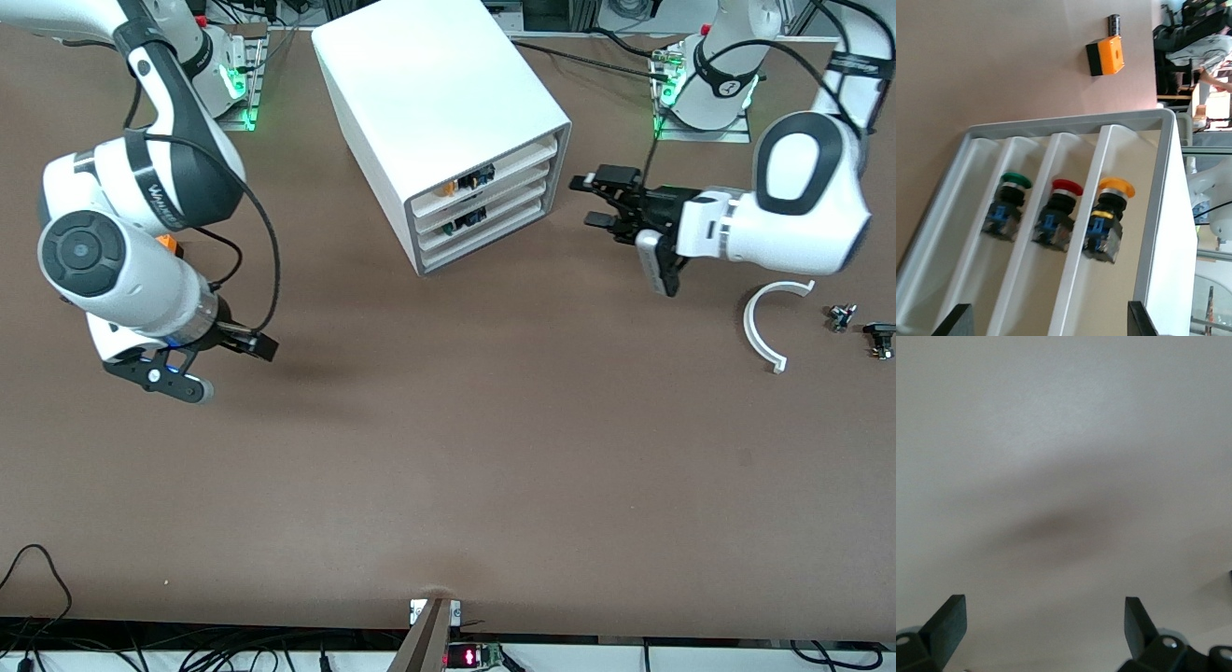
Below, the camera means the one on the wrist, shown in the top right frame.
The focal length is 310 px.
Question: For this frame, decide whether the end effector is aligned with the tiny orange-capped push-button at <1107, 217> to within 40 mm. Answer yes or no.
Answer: no

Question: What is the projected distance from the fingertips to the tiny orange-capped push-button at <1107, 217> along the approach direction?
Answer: Still 0.135 m.

